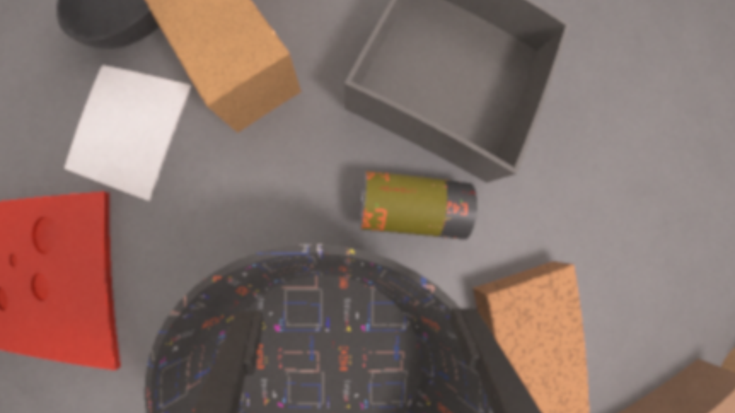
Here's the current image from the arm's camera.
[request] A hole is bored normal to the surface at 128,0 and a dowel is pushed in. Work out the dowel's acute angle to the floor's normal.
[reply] About 0°.
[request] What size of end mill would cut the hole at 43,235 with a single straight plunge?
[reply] About 28 mm.
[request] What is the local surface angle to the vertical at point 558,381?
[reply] About 90°.
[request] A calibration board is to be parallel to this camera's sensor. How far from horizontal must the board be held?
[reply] About 5°.
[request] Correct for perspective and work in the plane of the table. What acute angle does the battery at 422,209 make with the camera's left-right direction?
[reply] About 5°.
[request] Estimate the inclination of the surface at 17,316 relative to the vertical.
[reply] About 90°.
